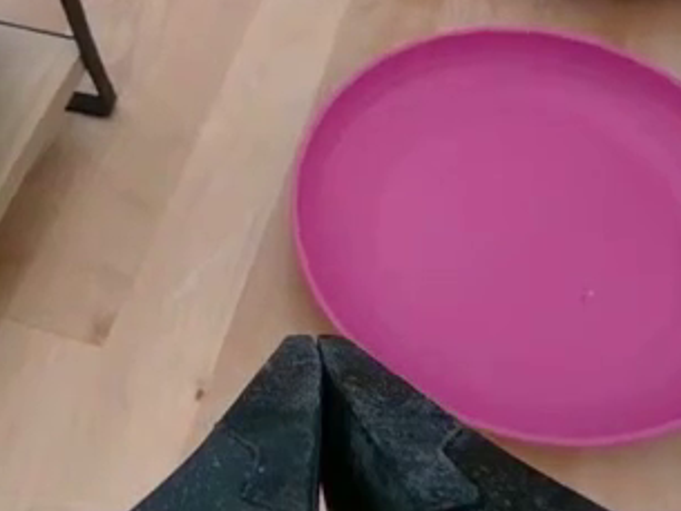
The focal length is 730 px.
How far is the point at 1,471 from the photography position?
10.13 inches

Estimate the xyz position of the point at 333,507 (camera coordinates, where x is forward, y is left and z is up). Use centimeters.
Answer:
(9.1, 0.1, -3.1)

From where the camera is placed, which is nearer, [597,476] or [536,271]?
[597,476]

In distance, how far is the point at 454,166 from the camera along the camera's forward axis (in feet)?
1.089

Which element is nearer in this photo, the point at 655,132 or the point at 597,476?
the point at 597,476

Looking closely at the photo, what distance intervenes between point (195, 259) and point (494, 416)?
0.135 meters

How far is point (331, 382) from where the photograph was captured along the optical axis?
8.8cm

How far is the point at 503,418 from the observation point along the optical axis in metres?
0.273

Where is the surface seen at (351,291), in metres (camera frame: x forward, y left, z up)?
(0.293, -0.004, -0.014)

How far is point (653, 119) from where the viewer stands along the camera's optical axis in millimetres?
341

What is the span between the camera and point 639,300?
1.004 feet

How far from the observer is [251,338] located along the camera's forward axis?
291mm

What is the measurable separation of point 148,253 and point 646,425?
0.202 m

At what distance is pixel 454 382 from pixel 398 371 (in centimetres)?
2.2

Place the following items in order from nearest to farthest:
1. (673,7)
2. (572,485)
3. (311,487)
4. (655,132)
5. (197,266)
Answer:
1. (311,487)
2. (572,485)
3. (197,266)
4. (655,132)
5. (673,7)

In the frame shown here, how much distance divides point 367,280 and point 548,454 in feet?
0.306

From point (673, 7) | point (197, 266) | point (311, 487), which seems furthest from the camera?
point (673, 7)

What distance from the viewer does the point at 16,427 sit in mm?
266

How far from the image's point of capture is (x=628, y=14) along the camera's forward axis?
39.3cm

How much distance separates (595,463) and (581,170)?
0.420 ft

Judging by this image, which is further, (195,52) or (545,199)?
(195,52)

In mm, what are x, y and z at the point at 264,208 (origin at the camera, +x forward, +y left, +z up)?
(322, 34, 21)

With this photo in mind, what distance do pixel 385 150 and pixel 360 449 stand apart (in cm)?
26.3
